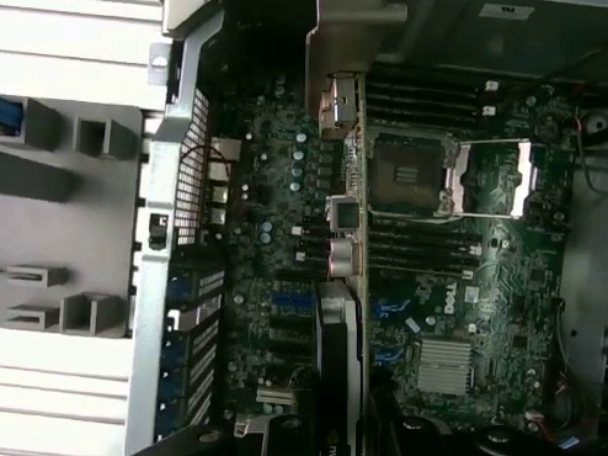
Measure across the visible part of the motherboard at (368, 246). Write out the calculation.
Physical size ≈ 29.8 cm
Edge pixels: (216, 245), (562, 249)
Size in the image = √((562 - 216)² + (249 - 245)²) = 346 px
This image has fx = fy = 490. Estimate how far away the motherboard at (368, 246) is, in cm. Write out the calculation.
Depth = focal length × physical size / size in the image = 490 × 29.8 / 346 = 42.2 cm
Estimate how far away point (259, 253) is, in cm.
41.7
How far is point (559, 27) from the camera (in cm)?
31.0
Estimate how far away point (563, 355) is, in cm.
41.9
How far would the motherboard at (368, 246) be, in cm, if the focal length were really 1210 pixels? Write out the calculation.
Depth = focal length × physical size / size in the image = 1210 × 29.8 / 346 = 104.2 cm
